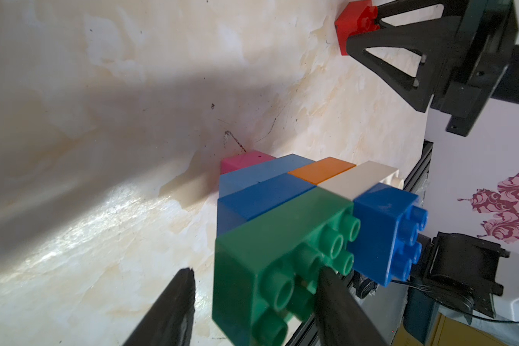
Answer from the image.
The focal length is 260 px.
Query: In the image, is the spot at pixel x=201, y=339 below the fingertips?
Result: Yes.
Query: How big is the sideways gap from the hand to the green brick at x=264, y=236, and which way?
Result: That's 0.4 cm to the right.
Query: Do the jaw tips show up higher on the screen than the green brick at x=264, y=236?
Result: No.
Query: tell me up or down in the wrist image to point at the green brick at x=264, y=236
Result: Go up.
